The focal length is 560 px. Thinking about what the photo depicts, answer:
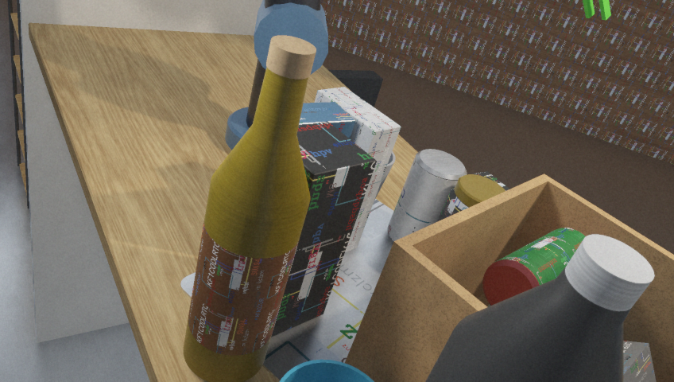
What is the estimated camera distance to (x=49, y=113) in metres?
1.106

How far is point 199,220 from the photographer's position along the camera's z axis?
2.201 feet

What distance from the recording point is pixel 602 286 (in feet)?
0.738

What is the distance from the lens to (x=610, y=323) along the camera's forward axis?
23.2cm

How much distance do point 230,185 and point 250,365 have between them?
7.27 inches

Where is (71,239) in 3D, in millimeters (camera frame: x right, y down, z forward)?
(-619, 114, 1308)

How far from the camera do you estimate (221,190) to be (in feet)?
1.306

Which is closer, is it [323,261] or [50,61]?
[323,261]

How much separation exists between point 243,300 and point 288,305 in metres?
0.106

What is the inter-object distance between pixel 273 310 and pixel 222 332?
0.147 feet

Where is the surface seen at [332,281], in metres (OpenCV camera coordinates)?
(-0.004, 0.091, 0.563)

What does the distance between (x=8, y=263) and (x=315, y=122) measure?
4.749ft

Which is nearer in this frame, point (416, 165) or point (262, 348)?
point (262, 348)

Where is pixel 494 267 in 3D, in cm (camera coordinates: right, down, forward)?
(13.5, 6.5, 48.0)

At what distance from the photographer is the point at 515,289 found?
1.542ft

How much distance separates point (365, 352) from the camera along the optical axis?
1.624 ft

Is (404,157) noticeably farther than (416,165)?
Yes

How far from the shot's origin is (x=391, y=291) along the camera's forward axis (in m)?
0.455

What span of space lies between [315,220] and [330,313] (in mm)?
156

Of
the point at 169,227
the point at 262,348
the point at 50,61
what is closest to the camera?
the point at 262,348

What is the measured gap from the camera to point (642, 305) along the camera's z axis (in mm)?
562

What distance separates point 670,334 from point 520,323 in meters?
0.396

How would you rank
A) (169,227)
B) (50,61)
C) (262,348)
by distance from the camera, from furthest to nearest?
(50,61), (169,227), (262,348)
